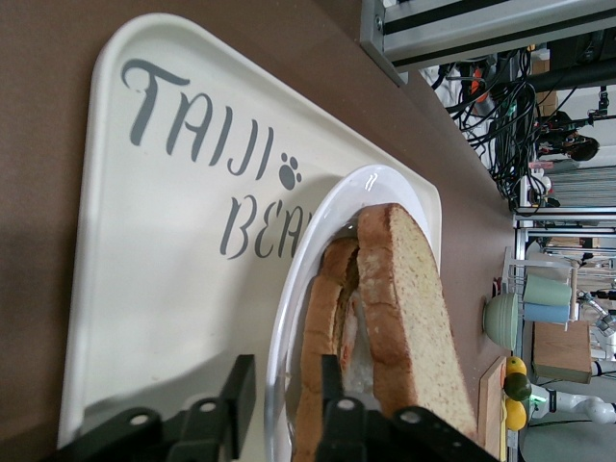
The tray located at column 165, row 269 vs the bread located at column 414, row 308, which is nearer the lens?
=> The tray.
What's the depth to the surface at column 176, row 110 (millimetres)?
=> 143 mm.
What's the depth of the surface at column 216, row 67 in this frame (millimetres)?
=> 158 mm.
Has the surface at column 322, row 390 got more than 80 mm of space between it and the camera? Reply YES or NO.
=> YES.
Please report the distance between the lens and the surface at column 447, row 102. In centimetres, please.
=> 49.4 cm.
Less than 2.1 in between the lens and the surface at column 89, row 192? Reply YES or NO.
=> NO.
